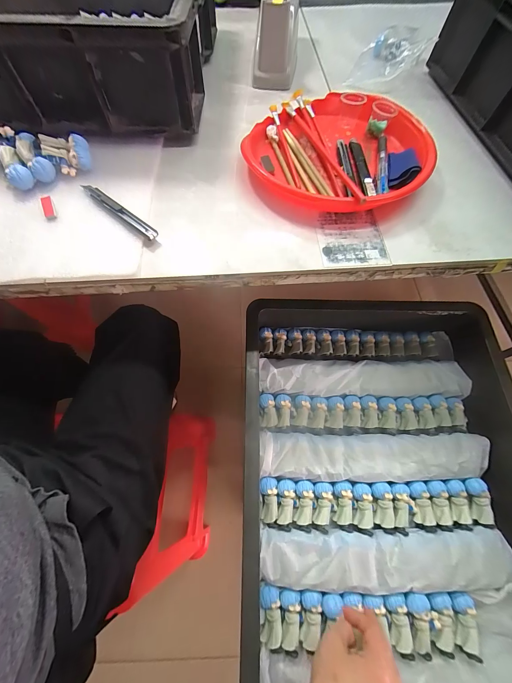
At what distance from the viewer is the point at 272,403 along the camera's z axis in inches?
18.02

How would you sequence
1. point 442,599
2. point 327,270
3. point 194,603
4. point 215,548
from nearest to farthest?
point 327,270, point 442,599, point 194,603, point 215,548

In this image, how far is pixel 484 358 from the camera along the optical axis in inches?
18.14

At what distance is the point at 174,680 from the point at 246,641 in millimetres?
697

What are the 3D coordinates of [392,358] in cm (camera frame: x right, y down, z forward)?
(24.9, 2.8, 49.2)

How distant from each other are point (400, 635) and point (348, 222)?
52.9 centimetres

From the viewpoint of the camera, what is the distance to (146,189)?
0.34 m

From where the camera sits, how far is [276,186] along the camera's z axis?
31.6cm

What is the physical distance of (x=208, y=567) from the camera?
901mm

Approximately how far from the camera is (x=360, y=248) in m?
0.32

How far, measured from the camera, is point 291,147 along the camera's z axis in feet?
1.22

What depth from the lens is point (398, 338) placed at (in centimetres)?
50.9

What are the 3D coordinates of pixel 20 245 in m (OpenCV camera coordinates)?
(-0.277, -0.114, 0.301)

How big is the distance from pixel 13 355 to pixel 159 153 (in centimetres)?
49.8

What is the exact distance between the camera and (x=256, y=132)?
14.94 inches

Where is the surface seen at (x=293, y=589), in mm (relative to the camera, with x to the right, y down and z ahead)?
(49, 327, 368)

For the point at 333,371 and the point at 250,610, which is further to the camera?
the point at 333,371

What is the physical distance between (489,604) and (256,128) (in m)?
0.75

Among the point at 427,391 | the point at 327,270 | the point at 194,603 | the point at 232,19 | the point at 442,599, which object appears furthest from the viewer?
the point at 194,603

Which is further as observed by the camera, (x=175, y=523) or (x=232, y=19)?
(x=175, y=523)

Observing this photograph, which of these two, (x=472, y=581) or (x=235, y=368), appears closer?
(x=472, y=581)

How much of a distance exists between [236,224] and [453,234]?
10.61 inches

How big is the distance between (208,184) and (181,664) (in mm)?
1147
